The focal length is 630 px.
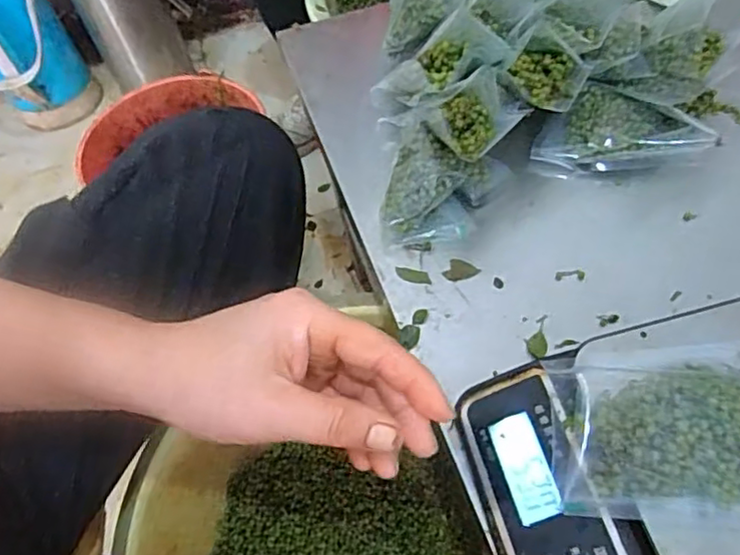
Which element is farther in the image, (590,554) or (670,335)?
(670,335)

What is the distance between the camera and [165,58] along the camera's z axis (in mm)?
1151

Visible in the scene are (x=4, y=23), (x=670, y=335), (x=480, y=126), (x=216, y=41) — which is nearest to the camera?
(x=670, y=335)

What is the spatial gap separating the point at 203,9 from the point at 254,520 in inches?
42.41

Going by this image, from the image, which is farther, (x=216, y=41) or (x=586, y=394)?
(x=216, y=41)

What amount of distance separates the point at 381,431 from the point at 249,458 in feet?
1.16

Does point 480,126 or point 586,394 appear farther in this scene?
point 480,126

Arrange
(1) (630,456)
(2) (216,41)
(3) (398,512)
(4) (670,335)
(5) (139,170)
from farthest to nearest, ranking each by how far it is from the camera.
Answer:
1. (2) (216,41)
2. (3) (398,512)
3. (5) (139,170)
4. (4) (670,335)
5. (1) (630,456)

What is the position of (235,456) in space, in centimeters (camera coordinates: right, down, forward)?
(-12.7, 17.0, 60.2)

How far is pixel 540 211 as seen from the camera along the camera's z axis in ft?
1.63

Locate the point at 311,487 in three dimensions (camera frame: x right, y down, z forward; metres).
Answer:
(-0.052, 0.190, 0.570)

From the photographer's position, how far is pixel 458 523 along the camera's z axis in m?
0.56

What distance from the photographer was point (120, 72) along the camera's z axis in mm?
1135

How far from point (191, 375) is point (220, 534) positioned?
343 millimetres

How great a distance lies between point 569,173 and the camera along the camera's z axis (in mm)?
517

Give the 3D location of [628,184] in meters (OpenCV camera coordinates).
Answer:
(0.214, -0.077, 0.507)

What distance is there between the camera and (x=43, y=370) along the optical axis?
0.30m

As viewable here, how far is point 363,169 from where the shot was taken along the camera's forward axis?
564 millimetres

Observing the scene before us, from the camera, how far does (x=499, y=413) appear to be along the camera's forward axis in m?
0.38

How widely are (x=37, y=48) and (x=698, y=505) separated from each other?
116.6cm

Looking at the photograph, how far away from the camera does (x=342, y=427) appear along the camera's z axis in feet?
0.94

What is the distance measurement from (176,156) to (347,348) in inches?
11.05

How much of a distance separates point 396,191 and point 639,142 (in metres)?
0.20
